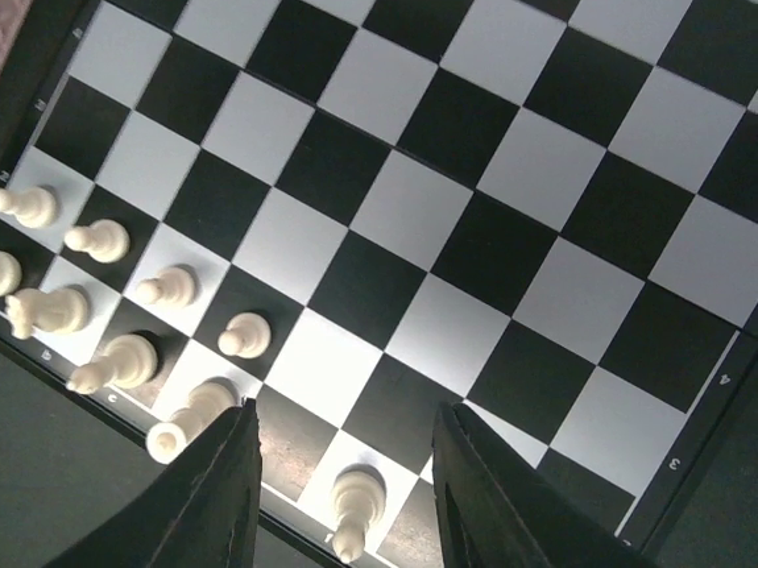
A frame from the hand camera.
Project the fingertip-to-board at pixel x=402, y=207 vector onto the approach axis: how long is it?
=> around 3.8 inches
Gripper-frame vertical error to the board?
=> up: 0.3 inches
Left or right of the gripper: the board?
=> right
